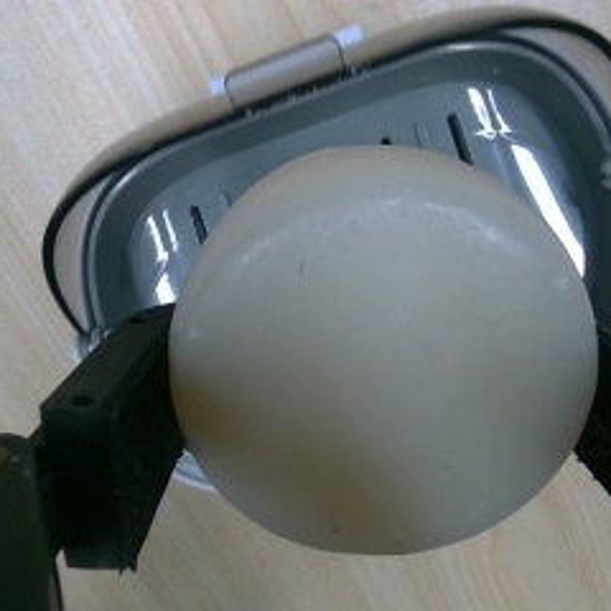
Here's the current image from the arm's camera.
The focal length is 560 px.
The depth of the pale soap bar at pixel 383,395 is seventy-five millimetres.
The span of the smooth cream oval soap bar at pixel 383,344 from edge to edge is fifty-nine millimetres.
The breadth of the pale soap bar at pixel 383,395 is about sixty millimetres.
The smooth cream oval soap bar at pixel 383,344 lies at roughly seventy-three millimetres from the camera.
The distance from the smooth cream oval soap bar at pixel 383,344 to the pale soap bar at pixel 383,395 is seven millimetres.
